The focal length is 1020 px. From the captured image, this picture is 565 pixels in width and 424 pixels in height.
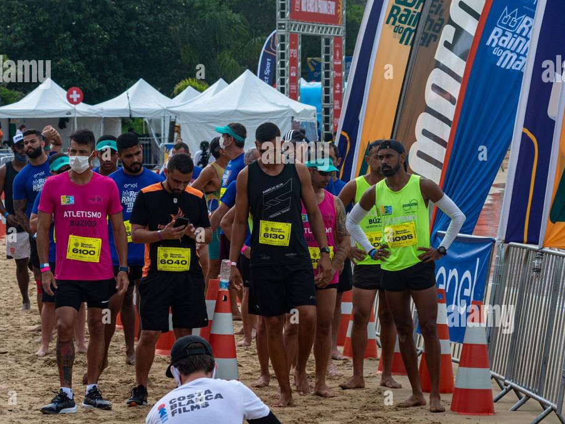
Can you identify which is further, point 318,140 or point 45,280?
point 318,140

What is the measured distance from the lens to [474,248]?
28.7 feet

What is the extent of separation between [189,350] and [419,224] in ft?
12.5

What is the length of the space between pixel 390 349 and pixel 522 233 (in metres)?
1.48

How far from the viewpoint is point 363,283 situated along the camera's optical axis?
8.32m

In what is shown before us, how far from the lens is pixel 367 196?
8046mm

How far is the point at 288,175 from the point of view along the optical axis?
769cm

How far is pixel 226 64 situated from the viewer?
57.0 meters

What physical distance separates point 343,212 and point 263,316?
161 centimetres

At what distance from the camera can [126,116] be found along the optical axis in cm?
3343

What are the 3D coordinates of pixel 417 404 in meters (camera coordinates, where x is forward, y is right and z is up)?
(7.75, 1.03, -1.46)

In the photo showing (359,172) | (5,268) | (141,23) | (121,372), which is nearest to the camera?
(121,372)

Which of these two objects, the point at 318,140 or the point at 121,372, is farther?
the point at 318,140

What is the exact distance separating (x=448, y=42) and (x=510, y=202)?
3.39 metres

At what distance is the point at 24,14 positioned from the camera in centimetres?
5153

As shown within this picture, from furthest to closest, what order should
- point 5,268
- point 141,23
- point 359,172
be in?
point 141,23, point 5,268, point 359,172

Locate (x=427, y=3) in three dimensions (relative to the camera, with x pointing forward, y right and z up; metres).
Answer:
(11.56, 1.66, 2.38)

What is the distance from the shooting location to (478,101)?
10292mm

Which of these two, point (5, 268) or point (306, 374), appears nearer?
point (306, 374)

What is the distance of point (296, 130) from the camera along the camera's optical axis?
9645 mm

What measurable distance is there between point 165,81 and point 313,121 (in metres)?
28.8

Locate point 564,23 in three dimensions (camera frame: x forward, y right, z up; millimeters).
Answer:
(8228, 2293, 1534)

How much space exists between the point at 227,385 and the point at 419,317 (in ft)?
12.3
